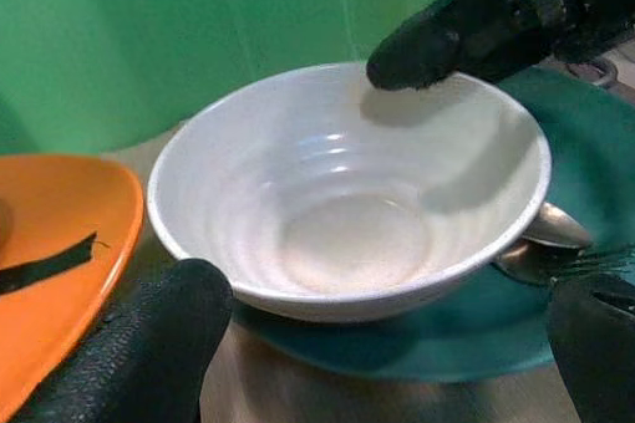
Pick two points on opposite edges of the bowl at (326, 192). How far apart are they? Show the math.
True span ≈ 14.5 cm
Edge pixels: (148, 192), (545, 192)
Span in pixels = 545 − 148 = 397 px
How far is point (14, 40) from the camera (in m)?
0.306
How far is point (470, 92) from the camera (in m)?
0.224
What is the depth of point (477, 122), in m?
0.222
